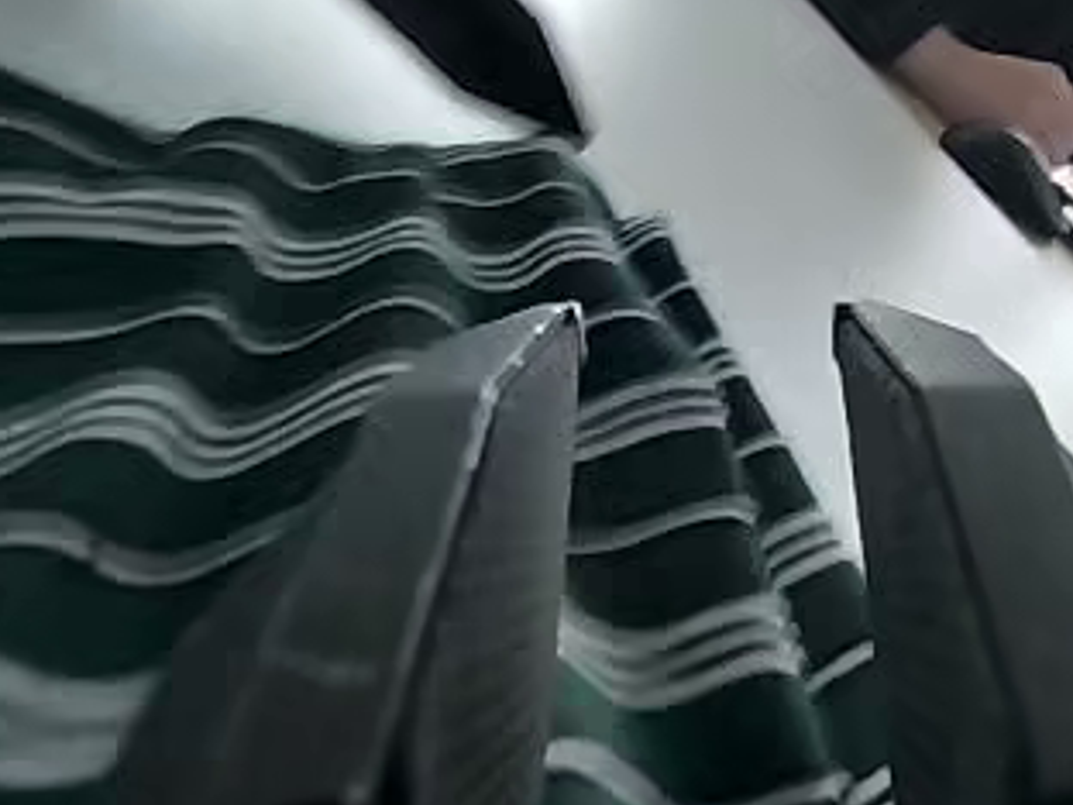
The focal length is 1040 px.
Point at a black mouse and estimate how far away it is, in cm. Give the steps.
Location: (999, 159)
Edges: (963, 126), (1065, 228)
Apparent span = √((1065 - 963)² + (228 - 126)²) = 144 px
Real span ≈ 10.5 cm
Depth = focal length × real span / apparent span = 1040 × 10.5 / 144 = 75.8 cm
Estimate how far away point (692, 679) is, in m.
0.17
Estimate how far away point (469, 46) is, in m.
0.25
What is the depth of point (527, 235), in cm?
25.6
